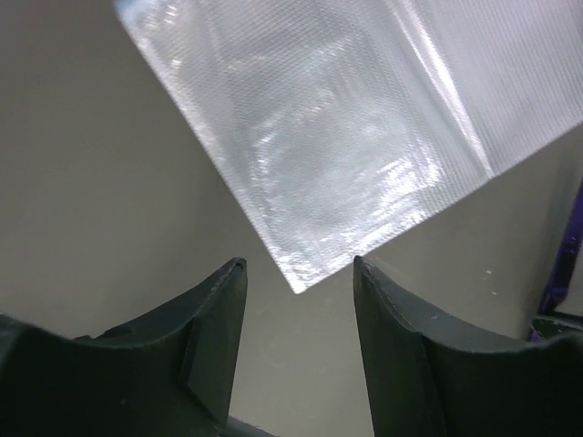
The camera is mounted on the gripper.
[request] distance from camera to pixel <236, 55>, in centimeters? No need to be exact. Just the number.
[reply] 24
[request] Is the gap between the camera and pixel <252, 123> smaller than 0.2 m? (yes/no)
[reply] no
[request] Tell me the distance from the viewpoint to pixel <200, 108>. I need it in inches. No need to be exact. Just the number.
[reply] 10
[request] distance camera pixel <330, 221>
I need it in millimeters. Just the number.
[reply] 278
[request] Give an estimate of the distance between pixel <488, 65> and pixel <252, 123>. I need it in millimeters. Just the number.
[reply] 180
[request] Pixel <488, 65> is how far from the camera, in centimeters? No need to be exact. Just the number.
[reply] 26
